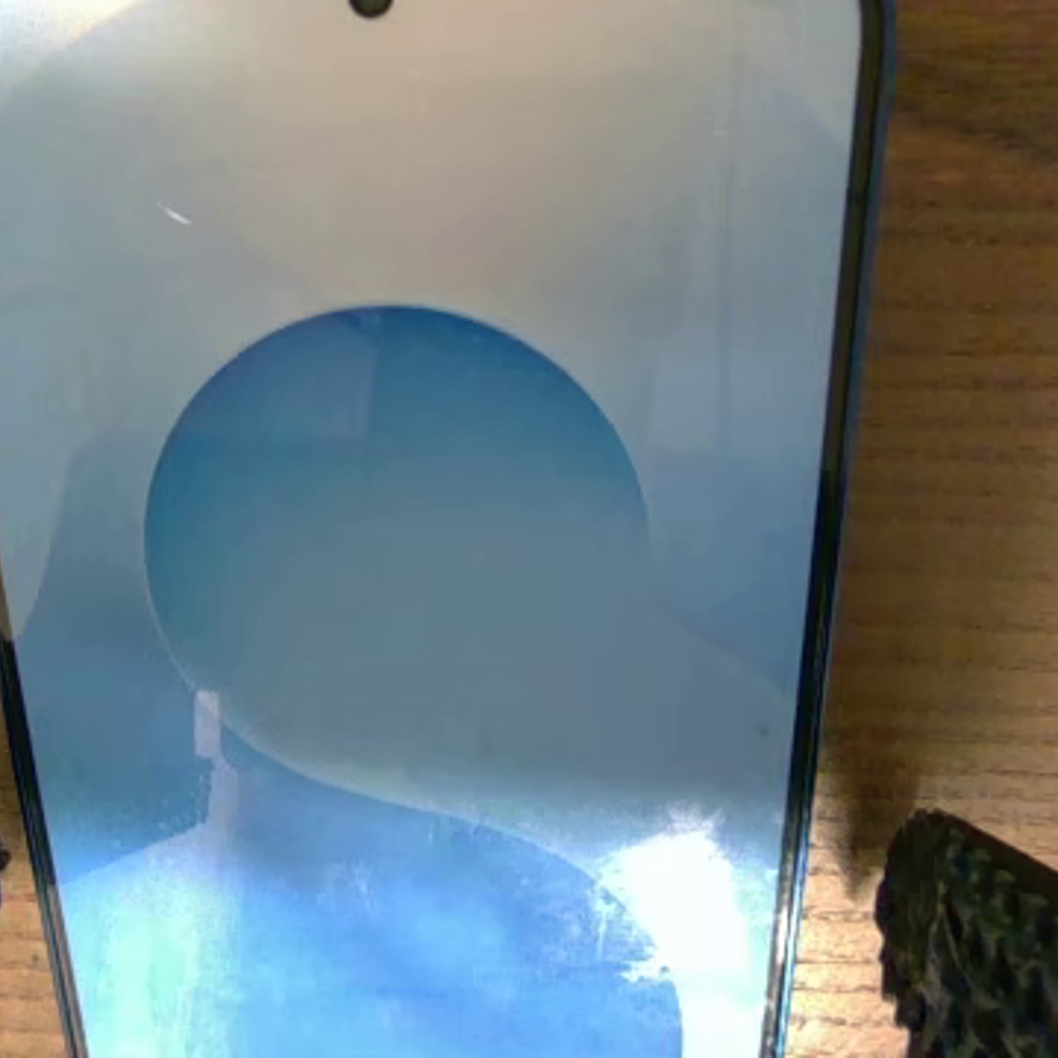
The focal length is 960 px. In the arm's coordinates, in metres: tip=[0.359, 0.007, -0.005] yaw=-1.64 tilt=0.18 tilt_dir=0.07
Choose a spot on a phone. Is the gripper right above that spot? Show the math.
Phone: at (398, 265)
Where the gripper would land: (424, 867)
Error right in the image: about -0.003 m
Error up in the image: about 0.058 m
Image right, in the arm's axes = (cos(yaw), sin(yaw)) = (cos(-1.64), sin(-1.64)) = (-0.069, -0.998)
Image up, in the arm's axes = (-sin(yaw), cos(yaw)) = (0.998, -0.069)
Move = error right * image right + error up * image up = -0.003 * (-0.069, -0.998) + 0.058 * (0.998, -0.069) = (0.058, -0.001) m
New position = tip + move = (0.359, 0.007) + (0.058, -0.001) = (0.417, 0.006) m
Length of the move = sqrt(0.058^2 + (-0.001)^2) = 0.058 m
Lined up (within 0.02 m)? 0.058 >= 0.02, so no
